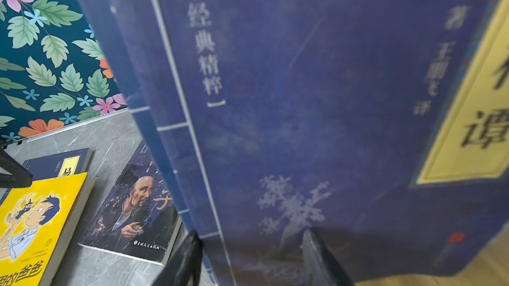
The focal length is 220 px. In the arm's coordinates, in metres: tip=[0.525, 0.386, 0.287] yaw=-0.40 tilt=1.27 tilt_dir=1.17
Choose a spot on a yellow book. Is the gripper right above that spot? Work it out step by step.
Yellow book: at (0, 281)
Spot straight below the gripper: (246, 240)
Error right in the image ≈ -0.338 m
Error up in the image ≈ 0.036 m (as if seen from straight overhead; perspective puts the point's pixel below the landing spot)
Image right, in the arm's axes = (cos(yaw), sin(yaw)) = (cos(-0.40), sin(-0.40)) = (0.921, -0.389)
Image up, in the arm's axes = (-sin(yaw), cos(yaw)) = (0.389, 0.921)
Move = error right × image right + error up × image up = -0.338 × (0.921, -0.389) + 0.036 × (0.389, 0.921) = (-0.297, 0.165) m
Goal = tip + move = (0.525, 0.386) + (-0.297, 0.165) = (0.228, 0.551) m
Length of the move = √((-0.297)² + 0.165²) = 0.340 m
Lined up (within 0.02 m)? 0.340 ≥ 0.02, so no
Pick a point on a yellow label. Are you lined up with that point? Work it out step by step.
Yellow label: at (491, 122)
Spot straight below the gripper: (246, 240)
Error right in the image ≈ 0.079 m
Error up in the image ≈ 0.015 m
Image right, in the arm's axes = (cos(yaw), sin(yaw)) = (cos(-0.40), sin(-0.40)) = (0.921, -0.389)
Image up, in the arm's axes = (-sin(yaw), cos(yaw)) = (0.389, 0.921)
Move = error right × image right + error up × image up = 0.079 × (0.921, -0.389) + 0.015 × (0.389, 0.921) = (0.079, -0.017) m
Goal = tip + move = (0.525, 0.386) + (0.079, -0.017) = (0.604, 0.369) m
Length of the move = √(0.079² + (-0.017)²) = 0.081 m
Lined up (within 0.02 m)? 0.081 ≥ 0.02, so no
